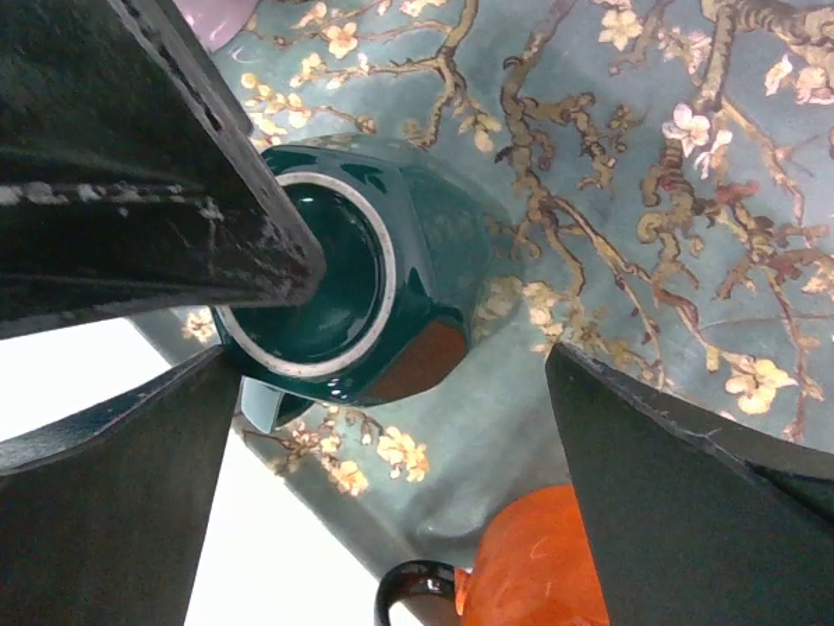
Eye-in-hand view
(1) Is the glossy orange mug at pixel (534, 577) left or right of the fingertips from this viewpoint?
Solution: Right
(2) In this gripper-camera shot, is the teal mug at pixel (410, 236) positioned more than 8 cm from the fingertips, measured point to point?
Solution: No
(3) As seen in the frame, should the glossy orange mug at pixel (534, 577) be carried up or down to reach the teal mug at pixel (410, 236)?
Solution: Up
